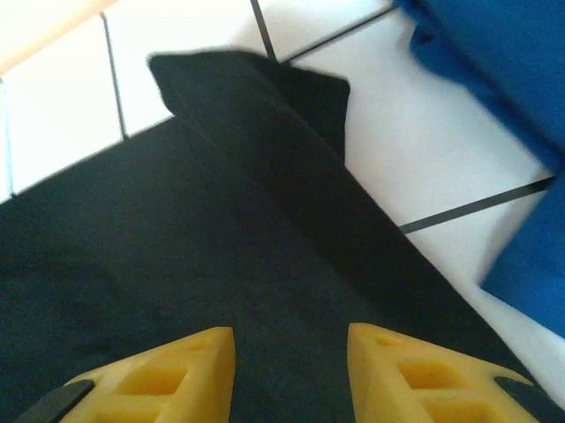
How far must you still advance to be level with the point at pixel column 503, row 79? Answer in centimetres.
6.3
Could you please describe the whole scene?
A dark piece of fabric lies spread over a white tiled surface with dark lines between the tiles, and one part of it is folded over. Some blue fabric is bunched up on the right side. The two yellow fingers of a gripper are visible at the bottom edge.
Check: the point at pixel column 503, row 79 lies to the left of the end effector? Answer yes or no.
no
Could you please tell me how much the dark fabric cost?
I'm afraid I can't tell its price from the photo.
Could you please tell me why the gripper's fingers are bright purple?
The gripper's fingers are actually yellow, not purple.
